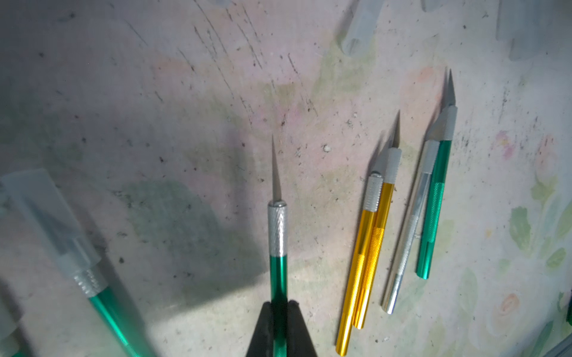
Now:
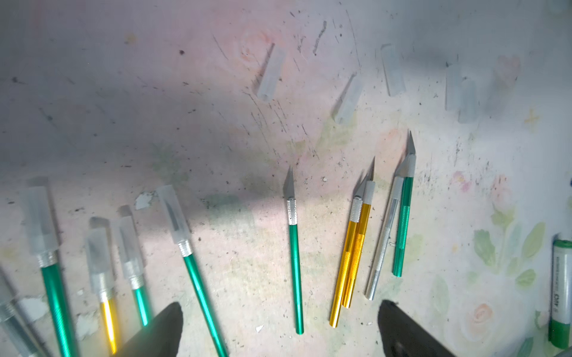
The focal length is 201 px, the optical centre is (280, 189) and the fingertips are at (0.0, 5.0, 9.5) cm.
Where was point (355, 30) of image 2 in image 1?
out of view
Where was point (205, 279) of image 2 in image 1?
[141, 321]
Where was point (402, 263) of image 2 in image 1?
[430, 261]
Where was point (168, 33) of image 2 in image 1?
out of view
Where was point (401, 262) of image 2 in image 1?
[429, 260]
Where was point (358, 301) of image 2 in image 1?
[373, 315]
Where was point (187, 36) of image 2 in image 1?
out of view
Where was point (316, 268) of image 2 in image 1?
[316, 280]
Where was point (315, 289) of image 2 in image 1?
[315, 308]
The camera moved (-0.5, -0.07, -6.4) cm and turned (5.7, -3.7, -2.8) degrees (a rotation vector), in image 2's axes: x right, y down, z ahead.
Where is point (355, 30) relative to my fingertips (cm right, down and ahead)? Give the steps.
In image 1: out of view, so can't triangulate
Depth by eye: about 17.1 cm
Right of the camera: about 6.4 cm
Down from the camera: about -12.7 cm
Offset = (right, down, depth) - fingertips = (6.4, -12.7, 17.1) - (0.0, 5.0, 9.5) = (6.4, -17.7, 7.6) cm
Would closing now pinch that exact spot? no
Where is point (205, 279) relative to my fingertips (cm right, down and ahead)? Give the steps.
In image 1: (141, 321)
Lens distortion: small
Corrected for the turn = (141, 321) rotated by (-5.7, 3.7, 2.8) degrees = (144, 338)
Disparity in x = 144 - 205 = -61 px
Pixels from centre = 144 - 280 = -136 px
Depth = (focal length * move right - pixels from centre * move ahead) / disparity = (201 * (-0.5) - (-136) * (-6.4)) / (-61) = (-100.5 - 870.4) / (-61) = -970.9 / (-61) = 15.9 cm
Right of the camera: about -5.9 cm
Down from the camera: about 6.7 cm
Offset = (right, down, depth) - fingertips = (-5.9, 6.7, 15.9) - (0.0, 5.0, 9.5) = (-5.9, 1.7, 6.4) cm
Would closing now pinch that exact spot? no
